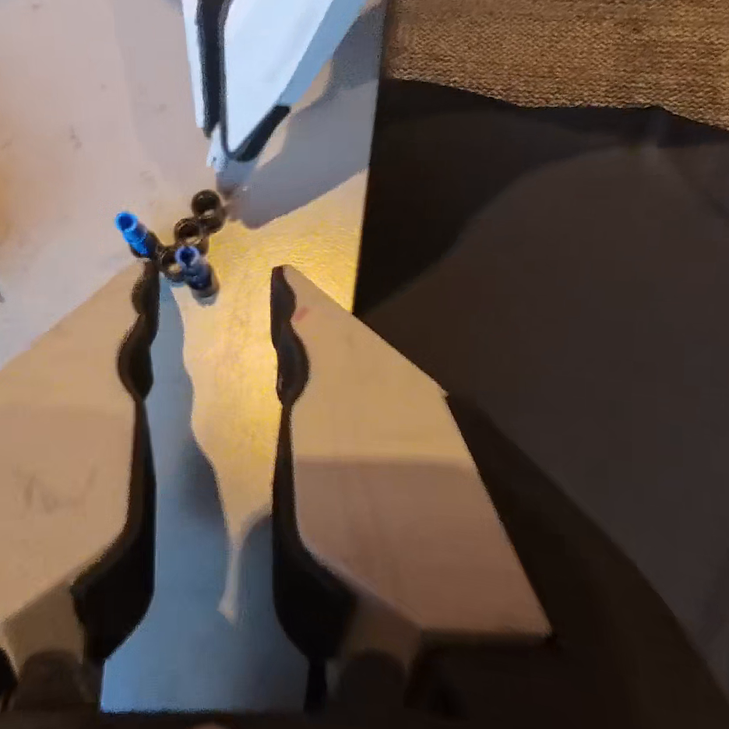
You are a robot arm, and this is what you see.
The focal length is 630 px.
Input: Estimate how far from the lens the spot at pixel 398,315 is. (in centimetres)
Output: 25.8 cm
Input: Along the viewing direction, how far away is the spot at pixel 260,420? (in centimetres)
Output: 14.9 cm
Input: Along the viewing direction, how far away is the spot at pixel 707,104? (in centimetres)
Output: 92.6 cm
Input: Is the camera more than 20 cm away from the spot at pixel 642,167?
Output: Yes
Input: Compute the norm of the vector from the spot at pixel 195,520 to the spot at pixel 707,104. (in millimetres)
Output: 983 mm
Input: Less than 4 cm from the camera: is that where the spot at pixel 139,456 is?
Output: No
